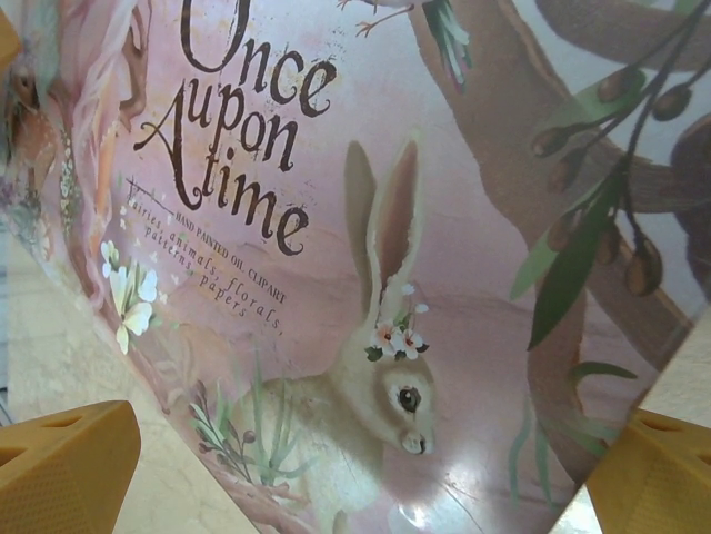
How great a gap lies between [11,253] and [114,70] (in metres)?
0.536

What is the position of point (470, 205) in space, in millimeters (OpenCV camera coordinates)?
(17, -9, 65)

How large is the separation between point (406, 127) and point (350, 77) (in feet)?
0.051

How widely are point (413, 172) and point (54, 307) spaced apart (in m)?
0.496

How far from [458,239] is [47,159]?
185mm

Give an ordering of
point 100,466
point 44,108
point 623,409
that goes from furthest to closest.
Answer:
point 44,108 → point 100,466 → point 623,409

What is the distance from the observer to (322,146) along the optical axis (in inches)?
3.21

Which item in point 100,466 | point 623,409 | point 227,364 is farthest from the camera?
point 227,364

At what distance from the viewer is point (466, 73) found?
0.063 m

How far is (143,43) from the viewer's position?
0.124 metres

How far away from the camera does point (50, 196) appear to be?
0.580 ft

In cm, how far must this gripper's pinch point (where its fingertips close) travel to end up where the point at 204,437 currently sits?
4.8

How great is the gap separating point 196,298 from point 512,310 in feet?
0.274

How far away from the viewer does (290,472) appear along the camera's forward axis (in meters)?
0.093

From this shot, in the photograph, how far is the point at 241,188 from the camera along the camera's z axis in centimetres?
9.9

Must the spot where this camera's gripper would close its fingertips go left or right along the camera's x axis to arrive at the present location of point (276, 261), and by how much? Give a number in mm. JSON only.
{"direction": "left", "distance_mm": 18}

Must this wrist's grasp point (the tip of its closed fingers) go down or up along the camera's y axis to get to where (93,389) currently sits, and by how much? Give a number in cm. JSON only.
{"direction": "down", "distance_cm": 7.7}

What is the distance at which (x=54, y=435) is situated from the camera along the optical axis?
0.075 m

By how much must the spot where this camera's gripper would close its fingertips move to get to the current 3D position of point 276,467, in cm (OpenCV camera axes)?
(-1.9, 0.9, 0.2)

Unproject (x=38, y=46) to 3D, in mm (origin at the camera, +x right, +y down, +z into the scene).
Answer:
(-126, -87, 170)

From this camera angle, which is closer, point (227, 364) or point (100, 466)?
point (100, 466)

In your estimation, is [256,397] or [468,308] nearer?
[468,308]

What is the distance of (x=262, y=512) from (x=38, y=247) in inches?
6.39

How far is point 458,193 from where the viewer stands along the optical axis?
0.215 feet

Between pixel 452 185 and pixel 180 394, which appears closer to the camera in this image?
pixel 452 185

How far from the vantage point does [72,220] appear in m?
0.164

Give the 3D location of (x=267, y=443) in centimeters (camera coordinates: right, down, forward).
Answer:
(-2.0, 4.0, 9.8)
